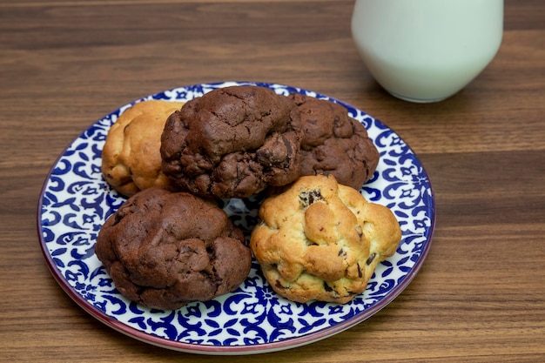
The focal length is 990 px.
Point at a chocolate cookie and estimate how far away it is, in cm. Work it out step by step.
Position in the image: (171, 250)
Opposite edges: (98, 238), (250, 260)
Apparent size = √((250 − 98)² + (260 − 238)²) = 154 px
Physical size ≈ 7.8 cm
Depth = focal length × physical size / apparent size = 990 × 7.8 / 154 = 50.1 cm
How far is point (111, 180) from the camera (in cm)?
57.9
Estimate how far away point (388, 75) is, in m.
0.670
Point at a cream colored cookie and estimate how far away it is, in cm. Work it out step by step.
Position in the image: (321, 239)
Opposite edges: (250, 246), (400, 232)
Apparent size = √((400 − 250)² + (246 − 232)²) = 151 px
Physical size ≈ 7.8 cm
Depth = focal length × physical size / apparent size = 990 × 7.8 / 151 = 51.1 cm
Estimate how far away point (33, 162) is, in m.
0.637
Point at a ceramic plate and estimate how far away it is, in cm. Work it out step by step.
Position in the image: (253, 298)
Opposite edges: (41, 245), (427, 249)
Apparent size = √((427 − 41)² + (249 − 245)²) = 386 px
Physical size ≈ 20.6 cm
Depth = focal length × physical size / apparent size = 990 × 20.6 / 386 = 52.8 cm
